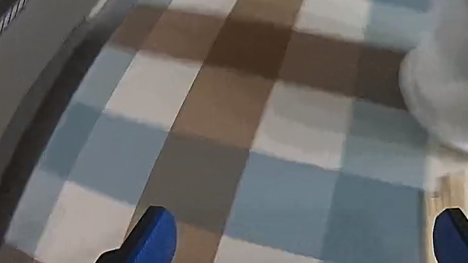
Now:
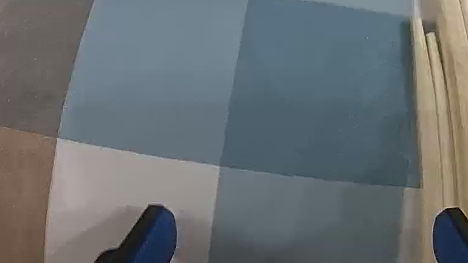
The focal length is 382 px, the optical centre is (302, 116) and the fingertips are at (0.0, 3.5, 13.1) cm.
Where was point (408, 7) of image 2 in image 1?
[422, 183]
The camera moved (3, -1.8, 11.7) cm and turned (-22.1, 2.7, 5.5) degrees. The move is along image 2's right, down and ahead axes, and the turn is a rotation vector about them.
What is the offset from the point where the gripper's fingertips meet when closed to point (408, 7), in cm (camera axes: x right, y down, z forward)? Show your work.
Match in image 1: (422, 183)
Lens distortion: too large to triangulate
Estimated depth ≈ 13.7 cm
Right of the camera ≈ 4.0 cm
Down from the camera ≈ -4.2 cm
From the fingertips = (right, down, depth) - fingertips = (4.0, -4.2, 13.7) - (0.0, 3.5, 13.1) = (4.0, -7.7, 0.6) cm
Between the fingers? no
